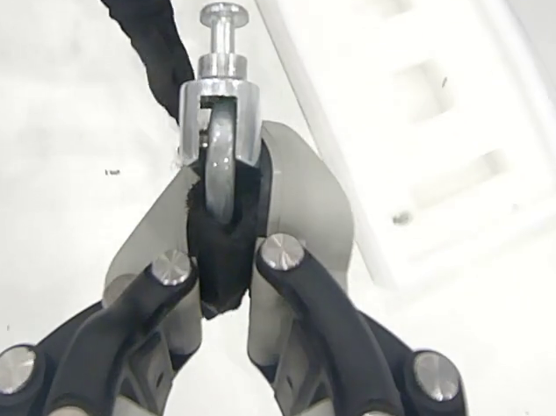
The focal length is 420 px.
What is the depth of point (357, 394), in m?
0.063
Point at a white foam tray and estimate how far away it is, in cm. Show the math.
Position in the image: (399, 42)
Endpoints: (312, 132), (525, 43)
Size in the image = √((525 − 312)² + (132 − 43)²) = 231 px
Physical size ≈ 21.5 cm
Depth = focal length × physical size / size in the image = 420 × 21.5 / 231 = 39.1 cm
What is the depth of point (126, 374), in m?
0.070
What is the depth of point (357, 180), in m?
0.354
